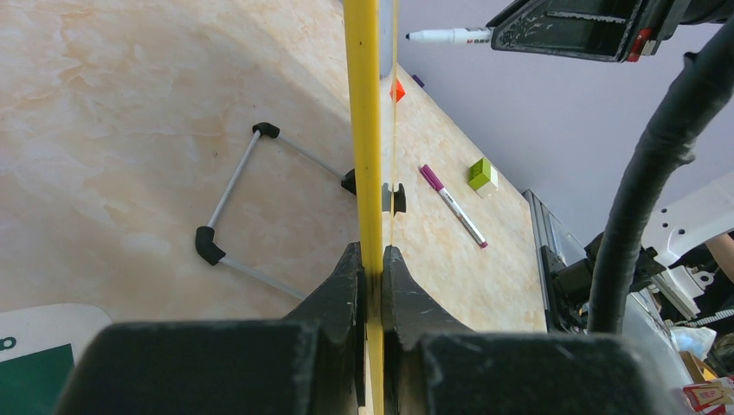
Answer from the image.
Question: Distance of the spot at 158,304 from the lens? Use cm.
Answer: It's 20 cm away.

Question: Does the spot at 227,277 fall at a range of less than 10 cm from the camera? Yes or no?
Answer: No.

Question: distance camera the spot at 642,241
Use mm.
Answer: 508 mm, roughly.

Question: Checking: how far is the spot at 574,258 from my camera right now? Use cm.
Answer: Close to 82 cm.

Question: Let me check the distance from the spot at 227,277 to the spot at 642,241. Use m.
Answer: 0.54 m

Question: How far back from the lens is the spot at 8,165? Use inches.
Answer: The depth is 7 in.

